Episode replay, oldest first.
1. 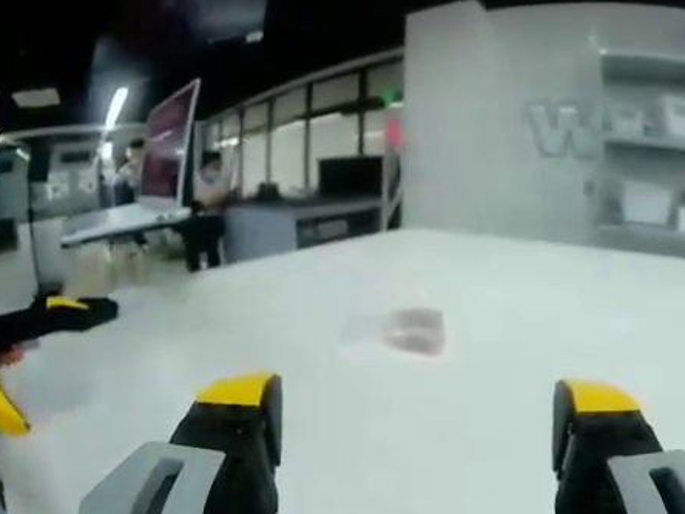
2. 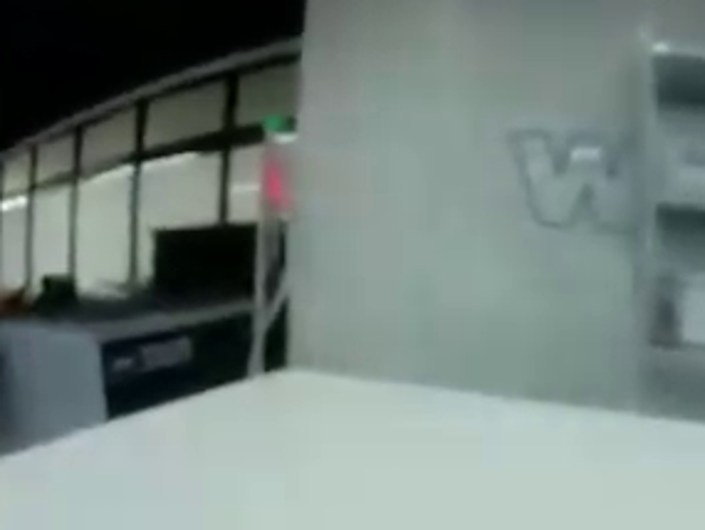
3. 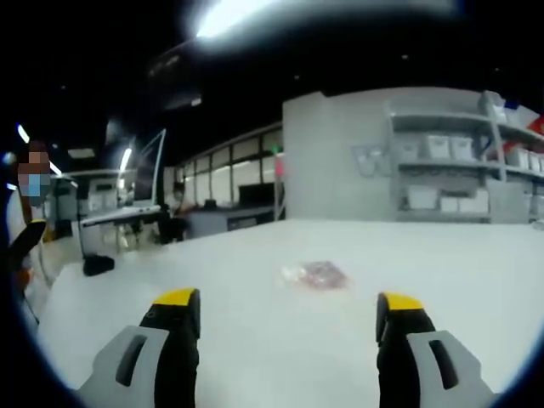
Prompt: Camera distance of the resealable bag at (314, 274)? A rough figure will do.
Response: 1ft.

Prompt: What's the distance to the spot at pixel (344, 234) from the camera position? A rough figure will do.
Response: 2ft.

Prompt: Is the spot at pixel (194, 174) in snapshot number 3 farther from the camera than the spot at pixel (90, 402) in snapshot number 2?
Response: Yes.

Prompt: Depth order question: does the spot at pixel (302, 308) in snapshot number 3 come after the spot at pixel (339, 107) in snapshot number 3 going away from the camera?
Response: No.

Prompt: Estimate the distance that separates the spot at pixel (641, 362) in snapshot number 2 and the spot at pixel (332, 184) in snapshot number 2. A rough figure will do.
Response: 6ft.

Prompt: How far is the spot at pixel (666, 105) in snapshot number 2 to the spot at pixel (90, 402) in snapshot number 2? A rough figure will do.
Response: 9ft.

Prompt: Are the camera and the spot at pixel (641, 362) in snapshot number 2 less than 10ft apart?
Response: Yes.

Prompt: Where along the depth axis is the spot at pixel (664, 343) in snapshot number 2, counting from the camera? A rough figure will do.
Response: 6ft.

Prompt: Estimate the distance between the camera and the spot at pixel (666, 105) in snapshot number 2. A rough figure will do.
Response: 6ft.

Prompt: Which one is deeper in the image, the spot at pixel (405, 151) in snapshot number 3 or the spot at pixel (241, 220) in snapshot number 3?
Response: The spot at pixel (241, 220) in snapshot number 3.

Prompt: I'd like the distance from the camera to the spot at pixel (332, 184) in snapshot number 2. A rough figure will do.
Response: 8ft.

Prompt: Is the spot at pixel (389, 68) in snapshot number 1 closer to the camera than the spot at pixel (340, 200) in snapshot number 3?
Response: No.

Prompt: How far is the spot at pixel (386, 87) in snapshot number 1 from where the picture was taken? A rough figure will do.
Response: 11ft.

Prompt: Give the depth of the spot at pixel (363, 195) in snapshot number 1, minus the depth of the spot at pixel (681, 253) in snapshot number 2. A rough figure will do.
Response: 3ft.

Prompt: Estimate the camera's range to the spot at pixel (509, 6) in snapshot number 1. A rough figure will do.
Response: 6ft.

